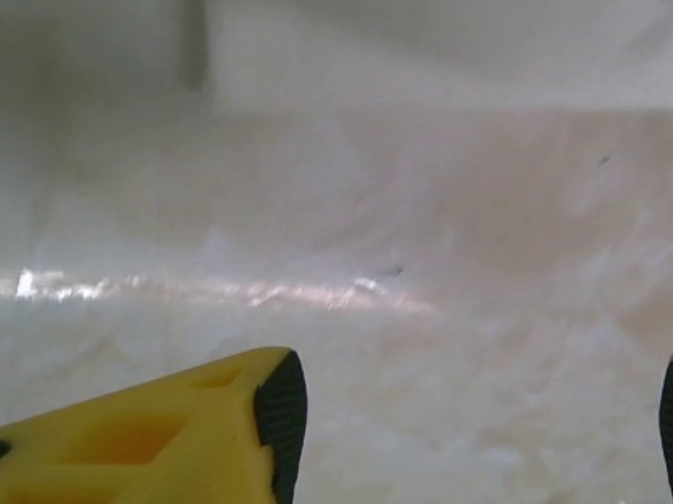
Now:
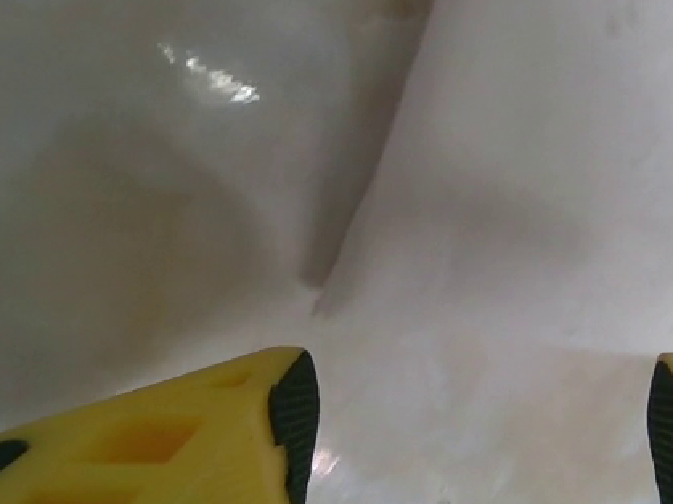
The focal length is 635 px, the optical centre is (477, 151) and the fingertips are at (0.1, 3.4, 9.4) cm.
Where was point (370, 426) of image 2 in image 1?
[297, 208]
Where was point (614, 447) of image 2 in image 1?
[563, 205]
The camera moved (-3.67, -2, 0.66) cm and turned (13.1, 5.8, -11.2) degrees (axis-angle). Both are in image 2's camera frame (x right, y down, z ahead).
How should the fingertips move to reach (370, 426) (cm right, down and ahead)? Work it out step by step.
Same point in image 1: (297, 208)
Lens distortion: small
With the camera's turn undone = (297, 208) rotated by (-13.1, -5.8, 11.2) degrees = (193, 318)
Shift in x = 193 - 370 = -177 px
Pixels from centre = 193 - 477 = -284 px
Depth = (focal length * move right - pixels from centre * move ahead) / shift = (635 * (-3.67) - (-284) * 0.66) / (-177) = (-2330.45 - (-187.44)) / (-177) = -2143.01 / (-177) = 12.1 cm
Right of the camera = (x - centre x) * depth / focal length = (370 - 477) * 12.1 / 635 = -2.0 cm
Down from the camera = (y - centre y) * depth / focal length = (426 - 151) * 12.1 / 635 = 5.2 cm
Offset = (right, down, depth) - fingertips = (-2.0, 5.2, 12.1) - (0.1, 3.4, 9.4) = (-2.1, 1.8, 2.7) cm
Between the fingers? no
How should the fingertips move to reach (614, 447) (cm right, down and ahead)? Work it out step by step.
Same point in image 1: (563, 205)
Lens distortion: small
With the camera's turn undone = (563, 205) rotated by (-13.1, -5.8, 11.2) degrees = (474, 365)
Shift in x = 474 - 614 = -140 px
Pixels from centre = 474 - 477 = -3 px
Depth = (focal length * move right - pixels from centre * move ahead) / shift = (635 * (-3.67) - (-3) * 0.66) / (-140) = (-2330.45 - (-1.98)) / (-140) = -2328.47 / (-140) = 16.6 cm
Right of the camera = (x - centre x) * depth / focal length = (614 - 477) * 16.6 / 635 = 3.6 cm
Down from the camera = (y - centre y) * depth / focal length = (447 - 151) * 16.6 / 635 = 7.7 cm
Offset = (right, down, depth) - fingertips = (3.6, 7.7, 16.6) - (0.1, 3.4, 9.4) = (3.5, 4.3, 7.2) cm
Between the fingers? no
